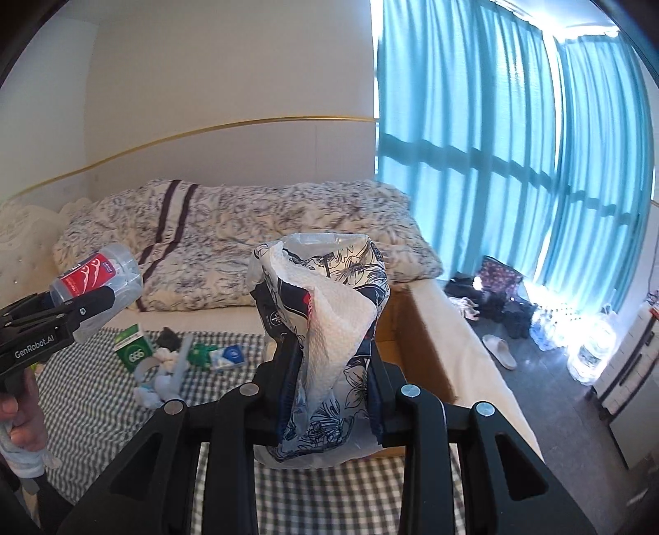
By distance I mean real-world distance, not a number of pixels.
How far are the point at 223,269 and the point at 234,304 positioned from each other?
0.125m

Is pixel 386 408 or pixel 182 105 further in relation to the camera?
pixel 182 105

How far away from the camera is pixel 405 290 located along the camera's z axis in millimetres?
477

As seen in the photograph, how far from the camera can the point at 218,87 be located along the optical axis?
1026mm

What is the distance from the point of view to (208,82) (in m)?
1.001

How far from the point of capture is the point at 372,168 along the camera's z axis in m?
1.311

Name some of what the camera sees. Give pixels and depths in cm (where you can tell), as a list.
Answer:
- tissue pack (325, 329): 9.0 cm
- checked cloth (103, 395)

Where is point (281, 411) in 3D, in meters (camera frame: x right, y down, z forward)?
(-0.015, 0.043, 0.071)

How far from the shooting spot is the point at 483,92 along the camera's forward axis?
110.6 centimetres

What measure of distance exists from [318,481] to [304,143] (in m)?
1.386

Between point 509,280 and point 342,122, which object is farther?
point 509,280

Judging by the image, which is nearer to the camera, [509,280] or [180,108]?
[180,108]

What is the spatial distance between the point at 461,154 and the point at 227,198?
4.511 ft

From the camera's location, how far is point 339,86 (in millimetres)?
1079

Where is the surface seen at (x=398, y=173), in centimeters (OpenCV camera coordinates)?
(41.7, -61.9, 139.6)

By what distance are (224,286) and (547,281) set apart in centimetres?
240.0

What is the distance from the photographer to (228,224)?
0.944m

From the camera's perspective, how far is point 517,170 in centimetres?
135.5
